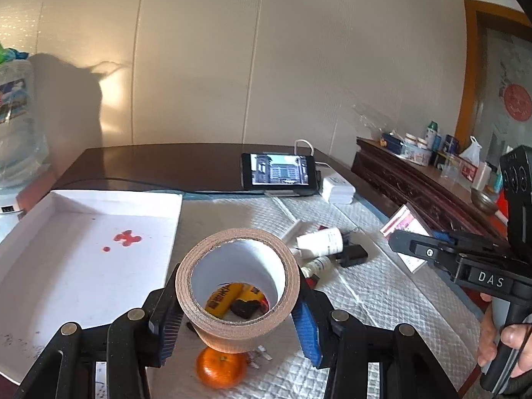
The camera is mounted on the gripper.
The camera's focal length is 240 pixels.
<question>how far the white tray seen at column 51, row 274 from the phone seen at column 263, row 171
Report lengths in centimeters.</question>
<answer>Around 39.3 centimeters.</answer>
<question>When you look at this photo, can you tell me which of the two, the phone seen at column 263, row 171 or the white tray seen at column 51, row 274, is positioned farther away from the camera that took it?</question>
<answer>My answer is the phone.</answer>
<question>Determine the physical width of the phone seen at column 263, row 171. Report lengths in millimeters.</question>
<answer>Roughly 76 millimeters.</answer>
